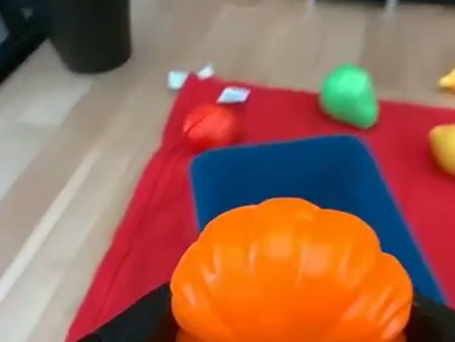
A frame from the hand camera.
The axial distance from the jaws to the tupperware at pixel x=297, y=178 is 22.2 centimeters.
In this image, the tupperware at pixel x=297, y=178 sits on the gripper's right.
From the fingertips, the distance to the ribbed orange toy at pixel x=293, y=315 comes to 3.3 centimeters.
